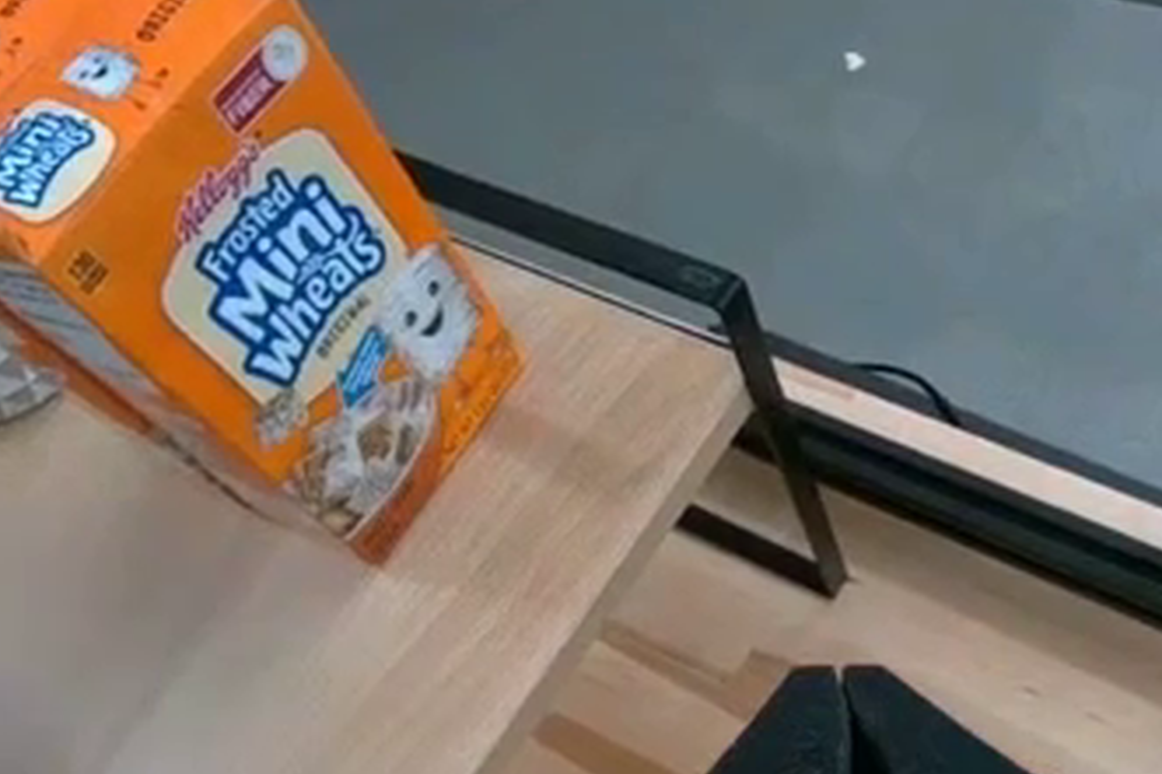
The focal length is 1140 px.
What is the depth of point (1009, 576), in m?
0.41
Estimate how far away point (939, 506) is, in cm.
41.6
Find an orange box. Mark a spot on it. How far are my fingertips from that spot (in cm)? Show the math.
Where the fingertips would meet: pixel (846, 715), depth ~ 10.9 cm
Orange box: pixel (173, 201), depth ~ 18.5 cm
Ahead = object depth - fingertip depth = 18.5 - 10.9 = 7.6 cm
Right of the fingertips ~ -10.3 cm
Down from the fingertips ~ -7.1 cm
Total distance = sqrt(ahead**2 + right**2 + down**2) = sqrt(7.6**2 + (-10.3)**2 + (-7.1)**2) = 14.6 cm
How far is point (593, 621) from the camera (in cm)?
27.9
